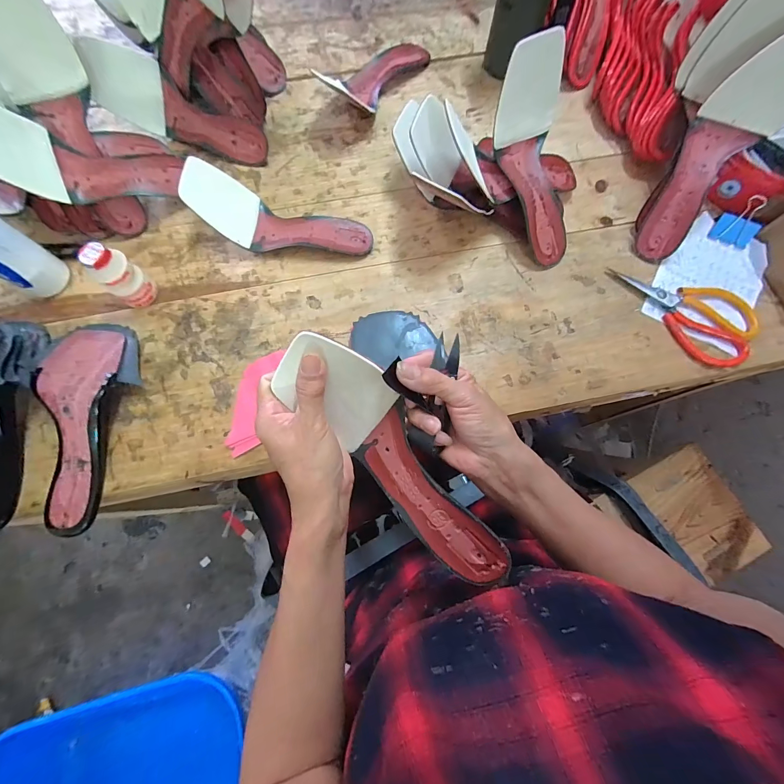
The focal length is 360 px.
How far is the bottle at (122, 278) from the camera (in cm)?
44.0
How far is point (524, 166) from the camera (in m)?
0.434
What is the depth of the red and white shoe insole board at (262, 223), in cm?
48.3
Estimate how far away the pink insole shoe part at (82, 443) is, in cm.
41.2
